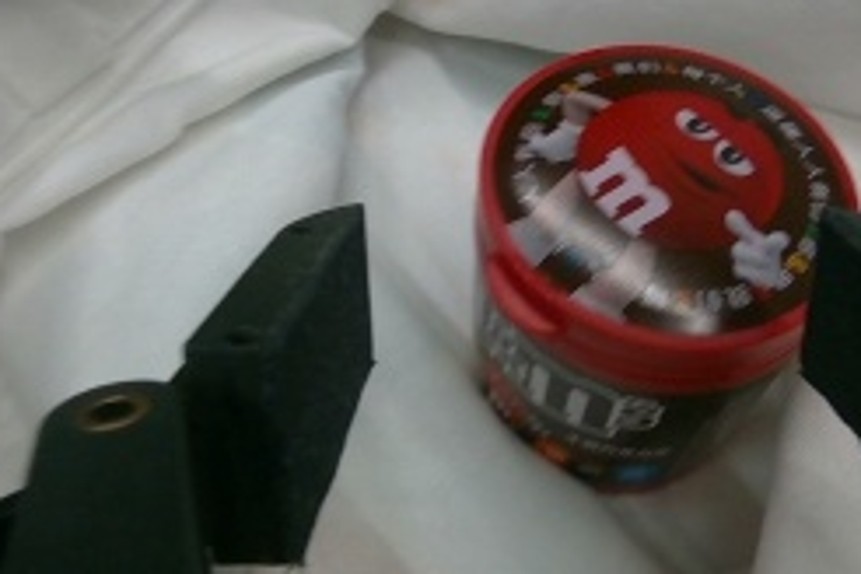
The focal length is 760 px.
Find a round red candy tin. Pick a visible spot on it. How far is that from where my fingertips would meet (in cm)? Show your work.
Where the fingertips would meet: at (583, 253), depth ≈ 11.2 cm
Round red candy tin: at (666, 173), depth ≈ 12.4 cm
Ahead = object depth − fingertip depth = 12.4 − 11.2 = 1.2 cm
Right of the fingertips ≈ 1.4 cm
Down from the fingertips ≈ -1.2 cm
Total distance = √(ahead² + right² + down²) = √(1.2² + 1.4² + (-1.2)²) = 2.2 cm
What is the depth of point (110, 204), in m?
0.174
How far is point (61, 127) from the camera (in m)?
0.179
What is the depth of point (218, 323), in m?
0.071
